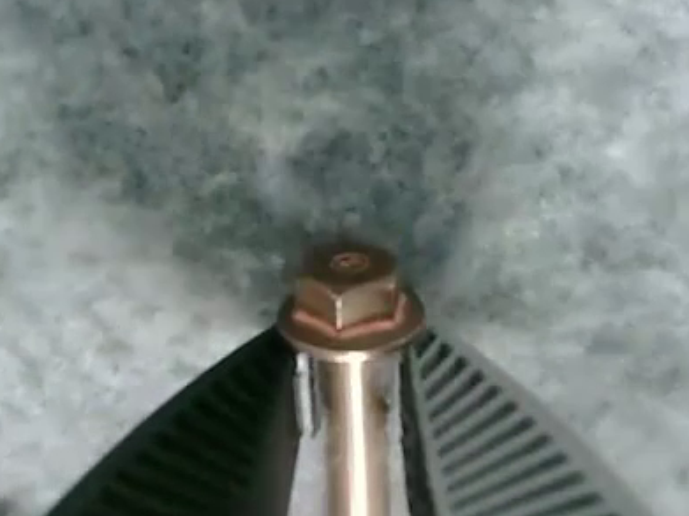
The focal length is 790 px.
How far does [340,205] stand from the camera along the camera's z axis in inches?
4.68

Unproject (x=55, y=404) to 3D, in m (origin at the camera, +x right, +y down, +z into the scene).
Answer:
(-0.045, 0.023, 0.127)

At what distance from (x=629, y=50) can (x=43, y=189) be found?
3.42 inches

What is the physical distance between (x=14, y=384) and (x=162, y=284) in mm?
28

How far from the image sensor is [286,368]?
0.380 ft

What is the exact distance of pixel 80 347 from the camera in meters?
0.12

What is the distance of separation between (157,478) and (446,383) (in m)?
0.04

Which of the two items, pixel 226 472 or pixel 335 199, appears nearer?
pixel 226 472

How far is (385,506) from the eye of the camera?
0.13 meters

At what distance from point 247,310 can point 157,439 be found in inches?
1.19

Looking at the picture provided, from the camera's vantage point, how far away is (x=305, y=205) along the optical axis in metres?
0.12

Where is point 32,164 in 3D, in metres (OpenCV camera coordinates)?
(-0.043, -0.013, 0.112)

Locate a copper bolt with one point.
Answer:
[353, 411]

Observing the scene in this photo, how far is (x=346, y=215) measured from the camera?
0.12 meters

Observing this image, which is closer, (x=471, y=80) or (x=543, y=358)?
(x=471, y=80)

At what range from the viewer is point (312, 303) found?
4.45 inches

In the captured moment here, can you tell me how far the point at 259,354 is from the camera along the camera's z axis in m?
0.12

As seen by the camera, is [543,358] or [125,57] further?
[543,358]
